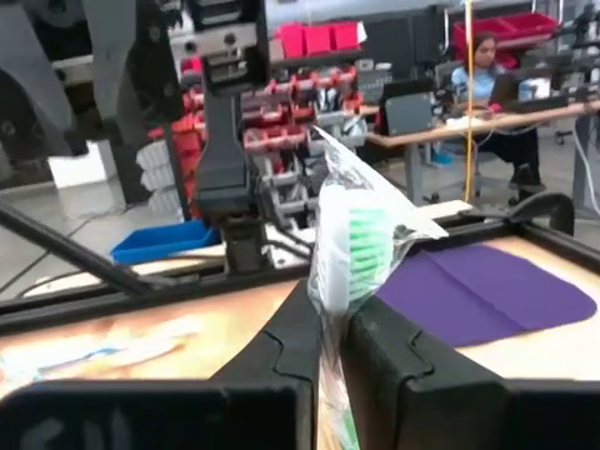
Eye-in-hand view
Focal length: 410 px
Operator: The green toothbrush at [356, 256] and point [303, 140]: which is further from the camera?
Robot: point [303, 140]
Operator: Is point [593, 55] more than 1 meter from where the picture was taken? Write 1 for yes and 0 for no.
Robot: 1
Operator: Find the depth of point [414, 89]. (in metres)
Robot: 2.03 meters
